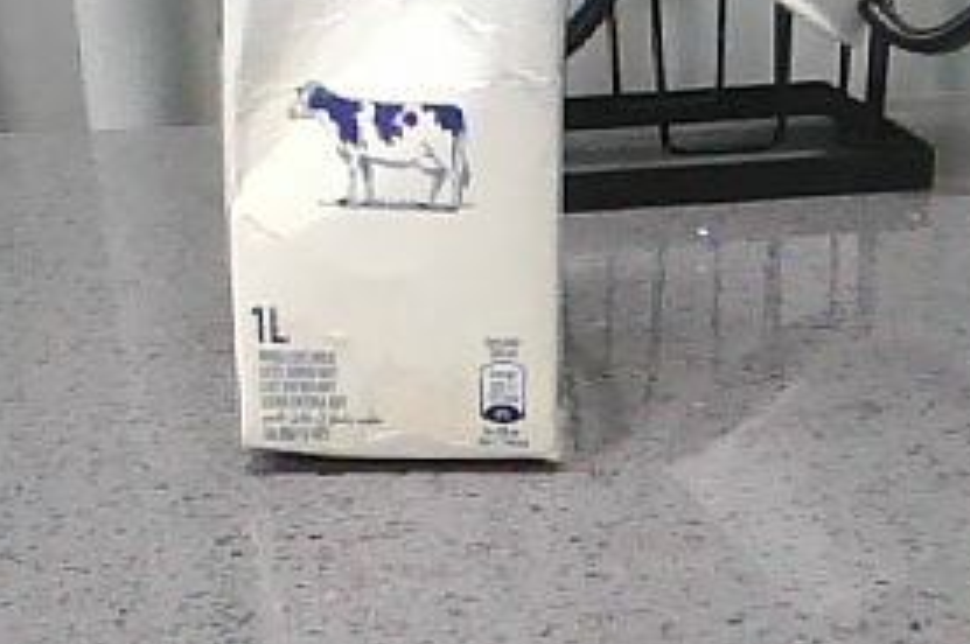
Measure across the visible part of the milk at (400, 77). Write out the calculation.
Real size ≈ 7.1 cm
Opposite edges: (222, 77), (562, 77)
Size in pixels = 562 − 222 = 340 px
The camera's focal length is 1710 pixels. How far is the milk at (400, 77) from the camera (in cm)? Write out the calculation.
Depth = focal length × real size / size in pixels = 1710 × 7.1 / 340 = 35.7 cm
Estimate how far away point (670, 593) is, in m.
0.335
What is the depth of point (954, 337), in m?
0.465
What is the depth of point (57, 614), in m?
0.338
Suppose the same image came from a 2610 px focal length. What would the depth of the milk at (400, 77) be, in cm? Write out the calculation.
Depth = focal length × real size / size in pixels = 2610 × 7.1 / 340 = 54.5 cm
